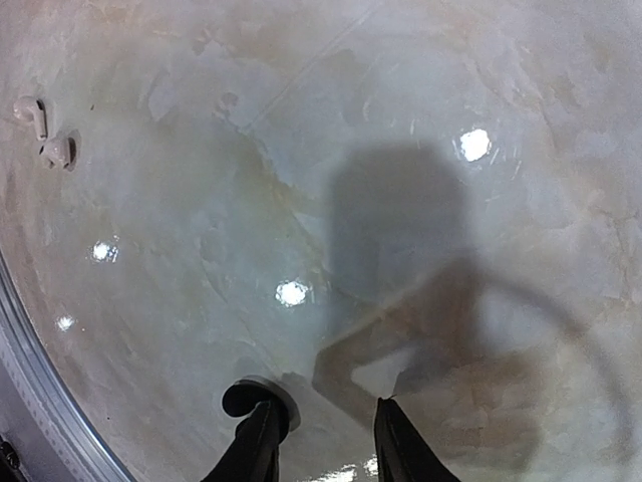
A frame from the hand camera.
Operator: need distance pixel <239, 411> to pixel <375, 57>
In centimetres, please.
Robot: 13.0
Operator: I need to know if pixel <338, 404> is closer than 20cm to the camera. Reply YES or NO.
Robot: YES.
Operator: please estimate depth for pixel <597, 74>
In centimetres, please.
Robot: 6.6
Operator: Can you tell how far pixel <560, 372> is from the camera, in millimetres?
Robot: 82
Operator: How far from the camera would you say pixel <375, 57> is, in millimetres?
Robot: 86
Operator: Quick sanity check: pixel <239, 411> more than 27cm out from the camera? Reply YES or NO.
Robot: NO.
